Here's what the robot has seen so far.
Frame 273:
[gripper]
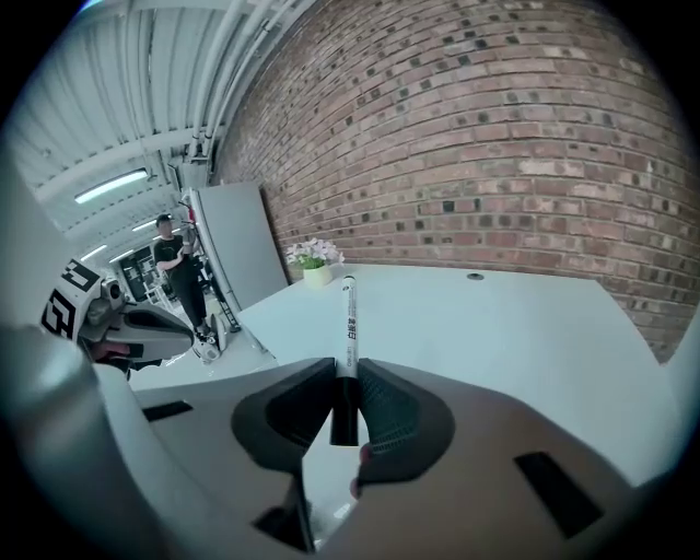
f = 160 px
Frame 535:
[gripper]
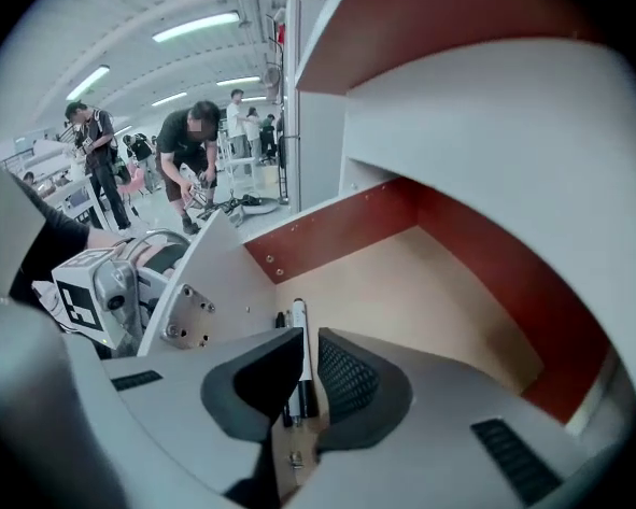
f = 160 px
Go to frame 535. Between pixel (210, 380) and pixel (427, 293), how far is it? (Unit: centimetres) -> A straight line from pixel (427, 293) to pixel (210, 380) would be 22.3 cm long.
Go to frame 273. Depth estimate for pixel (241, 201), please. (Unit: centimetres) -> Relative to the camera, pixel (241, 201) sits at a depth of 116.5 cm.
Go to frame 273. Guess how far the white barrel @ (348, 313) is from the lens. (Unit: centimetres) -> The z-distance from the camera to the white barrel @ (348, 313) is 13.5 cm.
